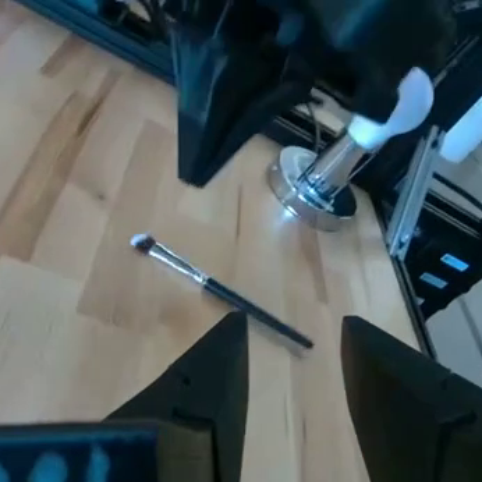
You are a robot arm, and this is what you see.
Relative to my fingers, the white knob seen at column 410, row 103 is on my right.
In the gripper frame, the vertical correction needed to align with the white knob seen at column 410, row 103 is 4.6 centimeters up.
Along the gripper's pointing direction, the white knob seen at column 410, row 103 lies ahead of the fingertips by 29.1 centimeters.
